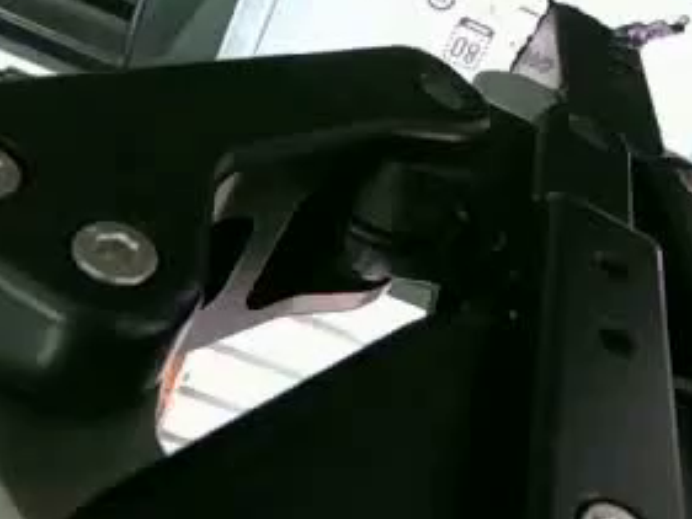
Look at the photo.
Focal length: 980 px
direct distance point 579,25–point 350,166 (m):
0.058
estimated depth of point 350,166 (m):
0.105
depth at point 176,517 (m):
0.066
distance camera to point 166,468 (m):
0.069
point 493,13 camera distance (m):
0.212
